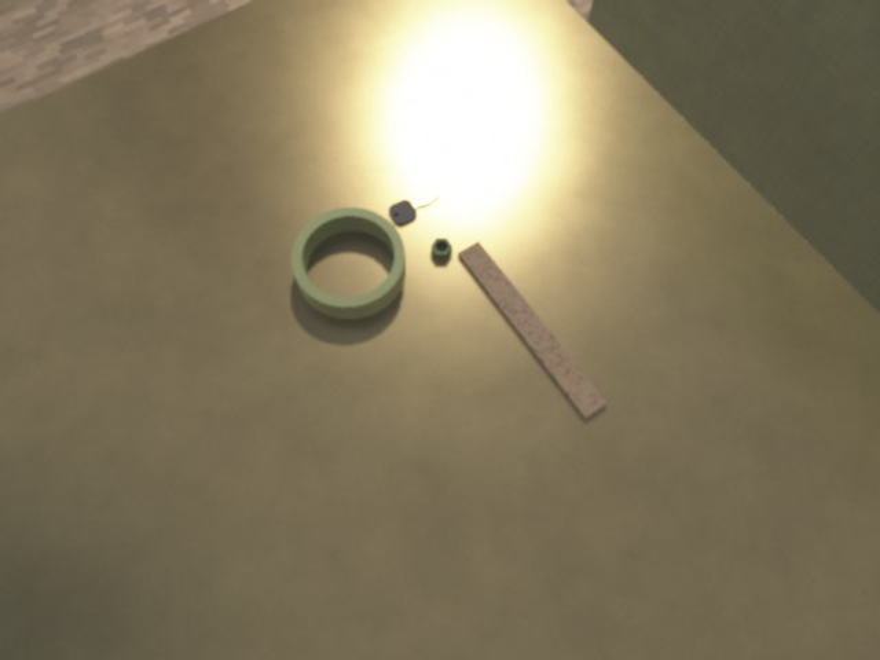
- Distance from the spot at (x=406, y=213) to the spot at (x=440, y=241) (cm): 4.3
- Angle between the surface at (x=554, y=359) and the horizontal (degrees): 0
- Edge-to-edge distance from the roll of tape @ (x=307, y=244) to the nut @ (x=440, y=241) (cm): 2.3
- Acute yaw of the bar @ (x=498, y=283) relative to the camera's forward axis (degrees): 35
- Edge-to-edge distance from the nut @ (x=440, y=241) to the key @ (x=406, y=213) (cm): 3.0
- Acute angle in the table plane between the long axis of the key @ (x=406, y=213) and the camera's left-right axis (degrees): 30
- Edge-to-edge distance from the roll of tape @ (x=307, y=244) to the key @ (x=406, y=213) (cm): 1.2
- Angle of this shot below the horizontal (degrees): 67
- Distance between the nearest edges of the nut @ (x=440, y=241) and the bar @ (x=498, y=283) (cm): 0.6
